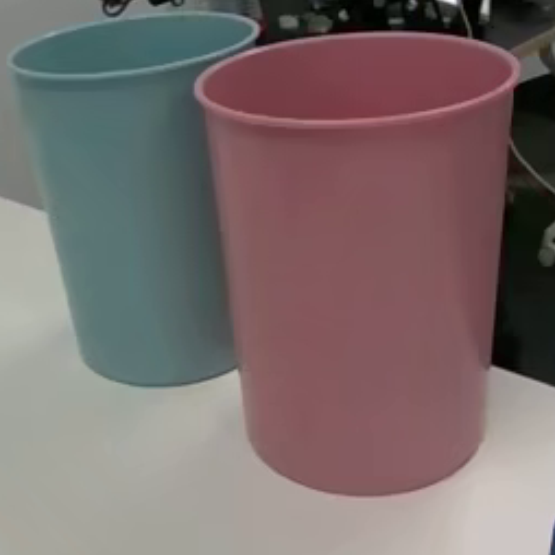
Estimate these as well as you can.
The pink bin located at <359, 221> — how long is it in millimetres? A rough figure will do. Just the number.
265
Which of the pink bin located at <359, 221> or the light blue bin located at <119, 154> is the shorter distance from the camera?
pink bin
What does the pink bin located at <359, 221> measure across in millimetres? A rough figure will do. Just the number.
142
